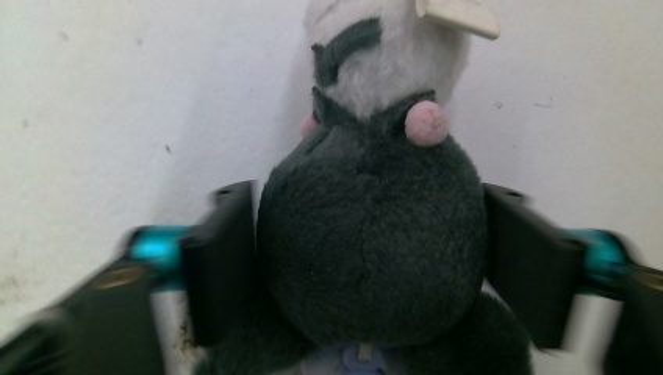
Distance from camera: which is greater, the plush toy at x=371, y=227 or the spot at x=588, y=175?
the spot at x=588, y=175
More than 37mm between the camera and the spot at x=238, y=358?
yes
Depth to the spot at x=477, y=77, please. Use mm.
131mm
For this image, is the camera closer to the spot at x=615, y=157 or not, when compared with the spot at x=443, y=191?
no
Guess how far the spot at x=224, y=69 is from the lens. Use mm.
135mm
